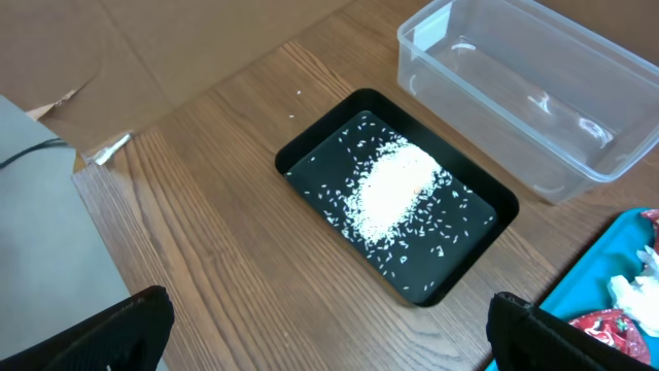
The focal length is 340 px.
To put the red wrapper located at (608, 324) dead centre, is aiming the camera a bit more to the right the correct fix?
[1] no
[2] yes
[2]
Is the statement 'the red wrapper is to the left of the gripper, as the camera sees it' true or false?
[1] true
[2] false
[2]
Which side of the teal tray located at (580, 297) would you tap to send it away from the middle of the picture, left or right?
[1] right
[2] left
[2]
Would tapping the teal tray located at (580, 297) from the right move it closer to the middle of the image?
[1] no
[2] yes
[2]
